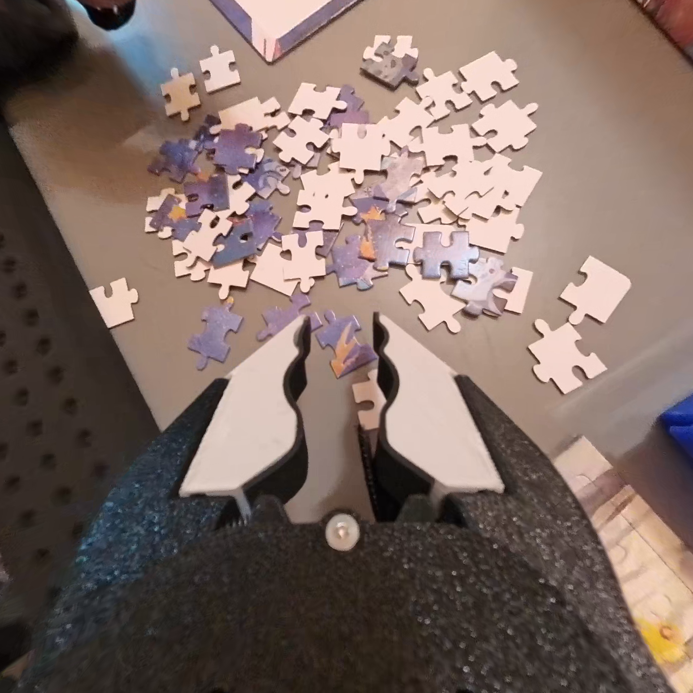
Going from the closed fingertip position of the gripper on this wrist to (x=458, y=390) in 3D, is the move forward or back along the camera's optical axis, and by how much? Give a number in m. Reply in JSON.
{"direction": "back", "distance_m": 0.064}

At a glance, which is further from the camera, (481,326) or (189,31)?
(189,31)

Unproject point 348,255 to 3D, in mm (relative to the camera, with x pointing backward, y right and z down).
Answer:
(-188, 1, -59)

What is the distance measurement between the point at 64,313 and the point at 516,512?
0.825 ft

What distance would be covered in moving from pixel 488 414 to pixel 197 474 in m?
0.07

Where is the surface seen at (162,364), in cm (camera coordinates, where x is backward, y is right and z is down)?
(-18.8, -11.9, 1.2)

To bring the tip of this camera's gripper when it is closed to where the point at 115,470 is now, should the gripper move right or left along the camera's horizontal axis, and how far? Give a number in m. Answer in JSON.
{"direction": "left", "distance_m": 0.127}

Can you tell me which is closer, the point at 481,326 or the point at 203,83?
the point at 481,326

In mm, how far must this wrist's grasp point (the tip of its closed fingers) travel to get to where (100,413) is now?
152

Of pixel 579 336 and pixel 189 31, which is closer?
pixel 579 336

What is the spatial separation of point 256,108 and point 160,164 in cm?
8.2

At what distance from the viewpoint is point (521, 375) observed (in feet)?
0.54

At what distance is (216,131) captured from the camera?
0.21 meters

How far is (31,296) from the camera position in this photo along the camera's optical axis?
18.4 centimetres

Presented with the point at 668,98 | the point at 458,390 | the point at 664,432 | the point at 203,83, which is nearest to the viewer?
the point at 458,390

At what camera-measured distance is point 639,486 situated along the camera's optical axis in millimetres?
150

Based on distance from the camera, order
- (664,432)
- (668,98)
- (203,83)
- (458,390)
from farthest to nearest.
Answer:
(203,83) > (668,98) > (664,432) > (458,390)

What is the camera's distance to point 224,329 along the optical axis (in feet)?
0.61

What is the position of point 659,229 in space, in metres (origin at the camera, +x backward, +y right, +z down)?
(-0.172, 0.185, -0.070)

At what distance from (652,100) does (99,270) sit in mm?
386

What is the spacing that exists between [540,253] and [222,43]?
0.29 m

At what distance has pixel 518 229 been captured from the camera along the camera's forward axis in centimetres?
18.0

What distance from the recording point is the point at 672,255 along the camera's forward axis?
0.554 ft

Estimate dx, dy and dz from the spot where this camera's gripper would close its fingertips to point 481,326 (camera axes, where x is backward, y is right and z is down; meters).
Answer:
(-0.021, 0.081, 0.003)

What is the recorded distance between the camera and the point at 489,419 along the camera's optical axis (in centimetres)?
7.9

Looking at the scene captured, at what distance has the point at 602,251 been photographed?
173 mm

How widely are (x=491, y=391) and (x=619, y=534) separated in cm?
9.0
